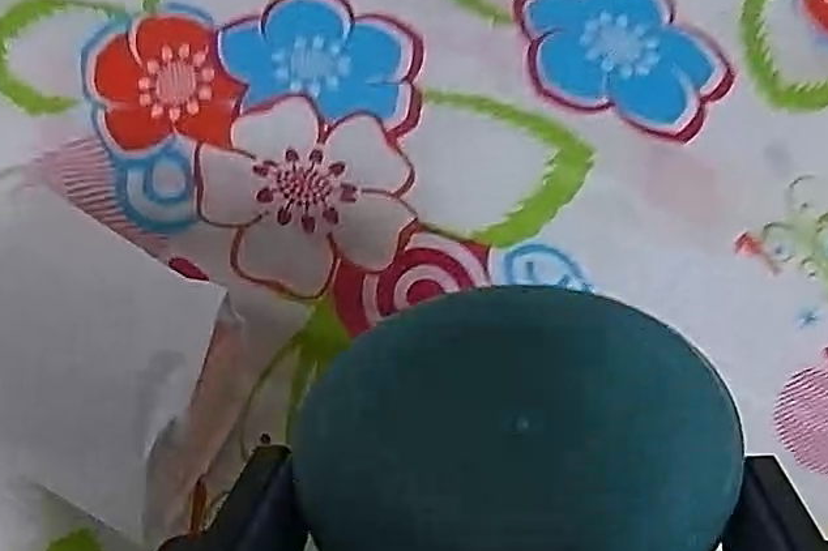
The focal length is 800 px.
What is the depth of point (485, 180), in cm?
25.9
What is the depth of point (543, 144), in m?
0.268
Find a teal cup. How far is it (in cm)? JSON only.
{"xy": [512, 466], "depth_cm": 9.5}
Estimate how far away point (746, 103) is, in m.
0.292
